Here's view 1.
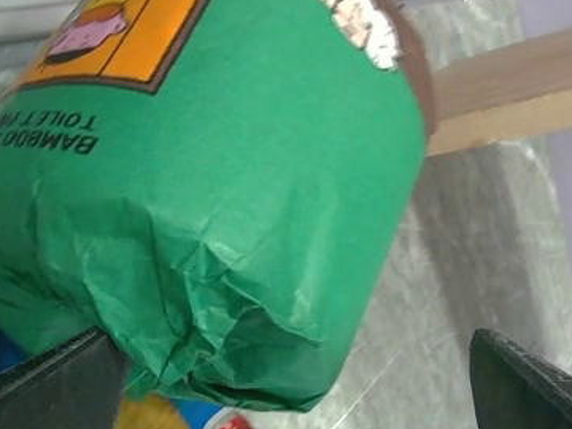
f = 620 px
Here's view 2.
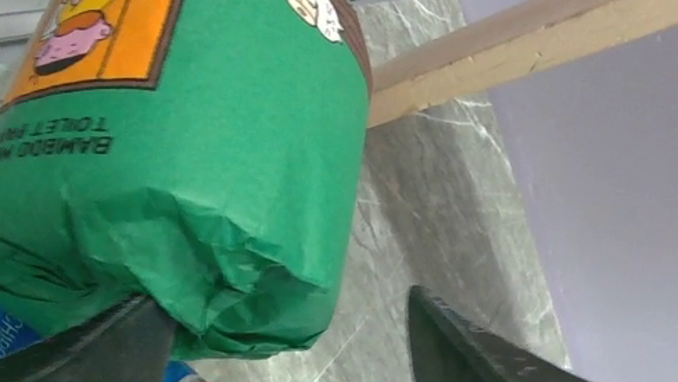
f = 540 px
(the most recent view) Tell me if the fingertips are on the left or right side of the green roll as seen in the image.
right

